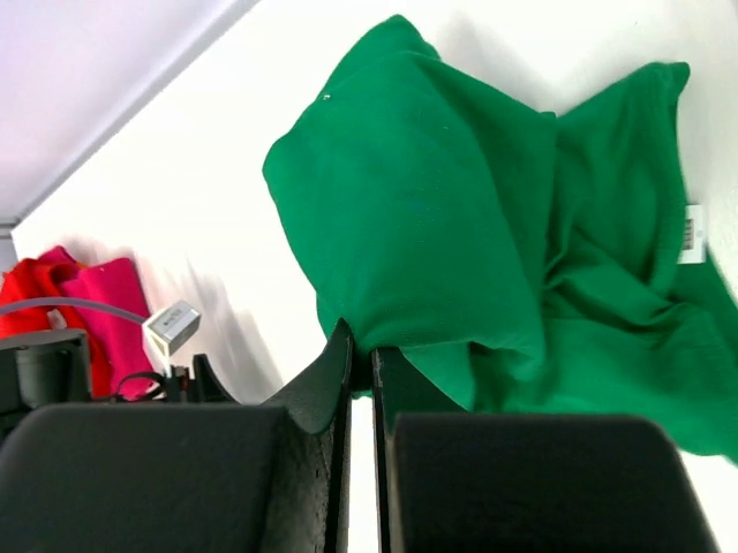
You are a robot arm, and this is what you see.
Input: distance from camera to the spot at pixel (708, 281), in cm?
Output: ~23.9 cm.
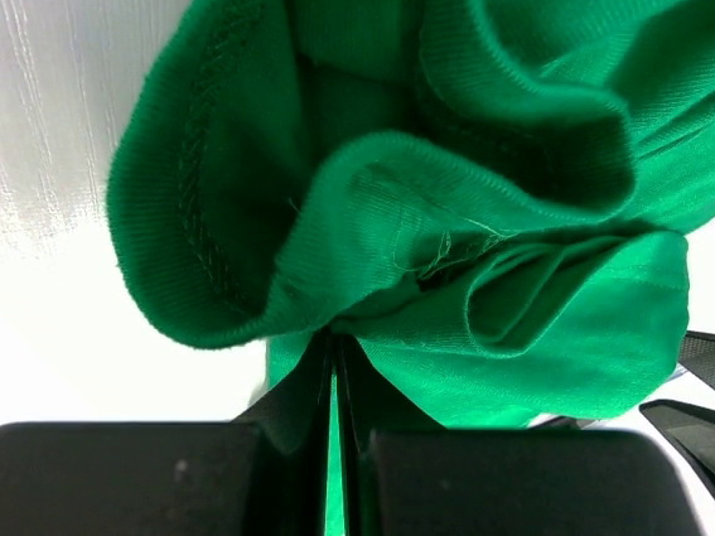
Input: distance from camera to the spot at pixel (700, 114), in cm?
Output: ~13.2 cm.
